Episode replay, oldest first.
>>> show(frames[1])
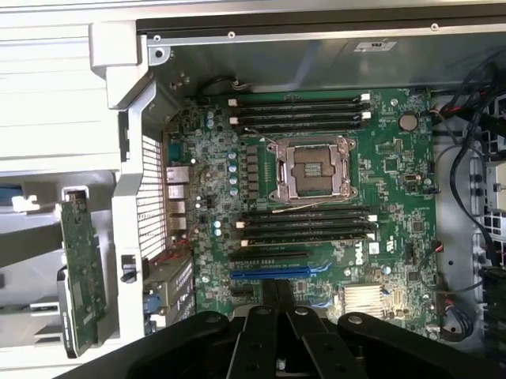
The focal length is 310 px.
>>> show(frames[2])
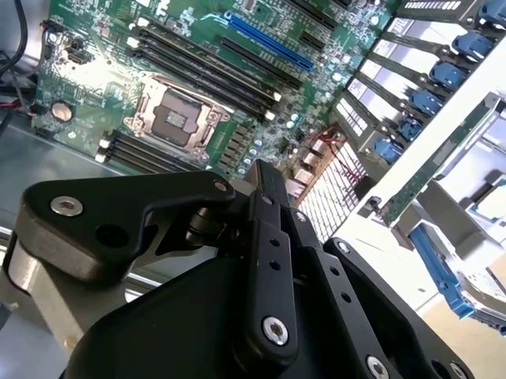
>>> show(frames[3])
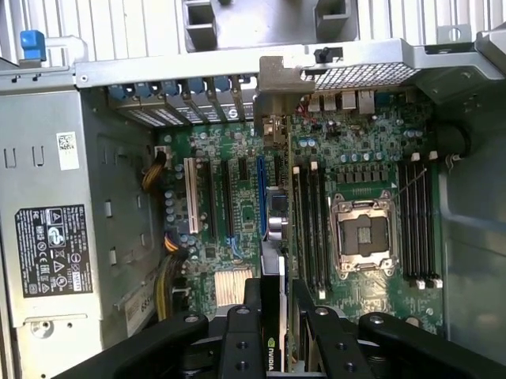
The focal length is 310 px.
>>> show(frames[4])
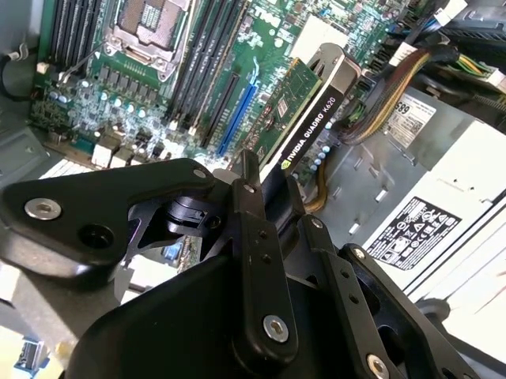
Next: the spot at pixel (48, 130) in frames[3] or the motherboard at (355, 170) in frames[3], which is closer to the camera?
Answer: the spot at pixel (48, 130) in frames[3]
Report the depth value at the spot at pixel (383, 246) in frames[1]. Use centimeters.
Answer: 36.0cm
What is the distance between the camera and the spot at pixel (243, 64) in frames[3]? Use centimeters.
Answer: 20.8cm
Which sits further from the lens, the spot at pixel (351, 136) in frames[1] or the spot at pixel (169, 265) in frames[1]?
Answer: the spot at pixel (351, 136) in frames[1]
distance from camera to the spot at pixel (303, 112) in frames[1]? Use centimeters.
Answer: 35.4cm
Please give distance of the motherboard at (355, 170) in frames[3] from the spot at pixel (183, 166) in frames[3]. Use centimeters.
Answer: 19.7cm
